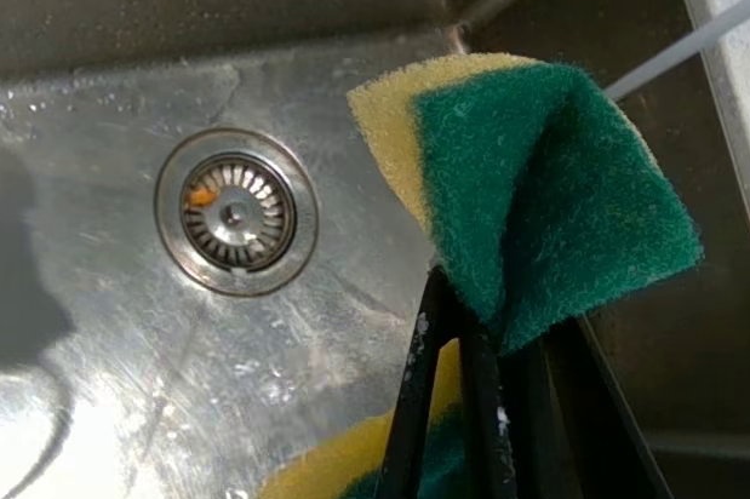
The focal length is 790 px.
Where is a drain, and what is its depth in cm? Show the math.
Location: (233, 189)
Opposite edges: (235, 130), (235, 293)
Apparent size = 293 - 130 = 163 px
Physical size ~ 11.6 cm
Depth = focal length * physical size / apparent size = 790 * 11.6 / 163 = 56.2 cm
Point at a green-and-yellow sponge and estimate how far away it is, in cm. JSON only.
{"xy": [528, 183], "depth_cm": 11.2}
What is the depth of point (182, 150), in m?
0.534
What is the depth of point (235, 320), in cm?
53.9
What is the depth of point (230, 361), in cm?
53.4
